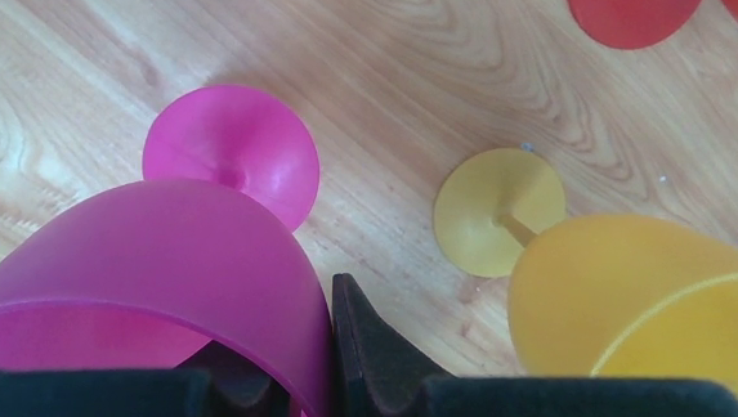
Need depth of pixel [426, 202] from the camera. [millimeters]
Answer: About 306 millimeters
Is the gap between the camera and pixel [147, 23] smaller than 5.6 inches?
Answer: No
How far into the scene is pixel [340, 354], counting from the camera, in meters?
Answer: About 0.091 meters
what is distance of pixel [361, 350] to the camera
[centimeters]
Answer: About 8.7 centimeters
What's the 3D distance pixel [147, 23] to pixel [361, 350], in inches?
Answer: About 9.0 inches
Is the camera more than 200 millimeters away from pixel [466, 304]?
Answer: Yes
